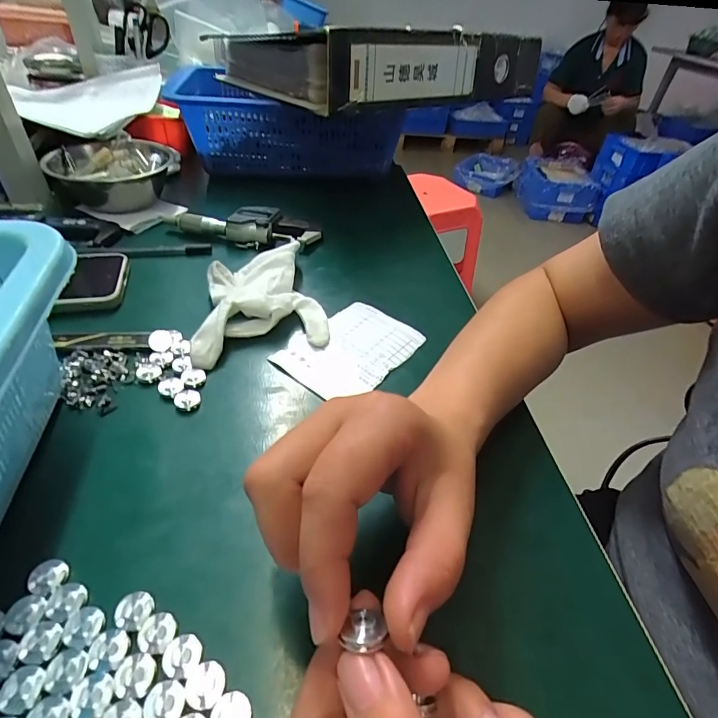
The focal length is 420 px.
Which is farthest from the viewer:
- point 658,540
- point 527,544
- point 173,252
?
point 173,252

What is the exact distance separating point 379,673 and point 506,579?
124 mm

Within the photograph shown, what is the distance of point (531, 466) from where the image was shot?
25.2 centimetres

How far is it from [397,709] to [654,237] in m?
0.245

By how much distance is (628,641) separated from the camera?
0.644ft

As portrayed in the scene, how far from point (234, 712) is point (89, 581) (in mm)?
91

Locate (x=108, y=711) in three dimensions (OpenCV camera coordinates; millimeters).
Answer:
(-96, 135, 162)

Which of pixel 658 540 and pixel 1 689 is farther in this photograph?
pixel 658 540

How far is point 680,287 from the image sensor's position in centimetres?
22.7

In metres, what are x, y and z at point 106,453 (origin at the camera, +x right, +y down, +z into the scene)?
(-0.149, 0.056, 0.250)

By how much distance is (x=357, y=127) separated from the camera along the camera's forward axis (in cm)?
50.2

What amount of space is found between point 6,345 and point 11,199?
405 millimetres

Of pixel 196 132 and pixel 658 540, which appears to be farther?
pixel 196 132

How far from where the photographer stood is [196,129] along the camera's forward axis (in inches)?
19.59

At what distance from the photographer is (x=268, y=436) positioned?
0.266 meters

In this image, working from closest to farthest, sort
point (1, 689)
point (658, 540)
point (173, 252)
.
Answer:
1. point (1, 689)
2. point (658, 540)
3. point (173, 252)

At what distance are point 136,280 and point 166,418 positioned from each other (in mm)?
167

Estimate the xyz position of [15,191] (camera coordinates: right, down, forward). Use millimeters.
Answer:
(-368, -179, 454)

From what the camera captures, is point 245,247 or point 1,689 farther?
point 245,247

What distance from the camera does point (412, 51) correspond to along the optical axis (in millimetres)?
446

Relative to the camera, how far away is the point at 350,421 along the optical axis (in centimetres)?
15.1

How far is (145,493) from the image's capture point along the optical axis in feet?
0.767

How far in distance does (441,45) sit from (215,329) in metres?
0.420
